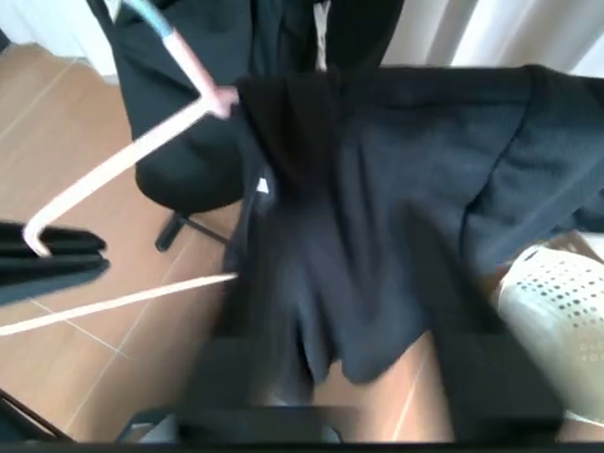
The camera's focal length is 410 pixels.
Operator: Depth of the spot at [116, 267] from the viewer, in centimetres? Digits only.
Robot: 122.3
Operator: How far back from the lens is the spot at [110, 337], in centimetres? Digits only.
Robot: 112.2
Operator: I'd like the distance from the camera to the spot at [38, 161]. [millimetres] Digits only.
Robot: 1344
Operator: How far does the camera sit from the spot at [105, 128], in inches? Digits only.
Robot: 55.0
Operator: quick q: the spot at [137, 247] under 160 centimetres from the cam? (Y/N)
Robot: Y
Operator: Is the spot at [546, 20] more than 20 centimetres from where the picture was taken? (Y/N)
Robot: Y
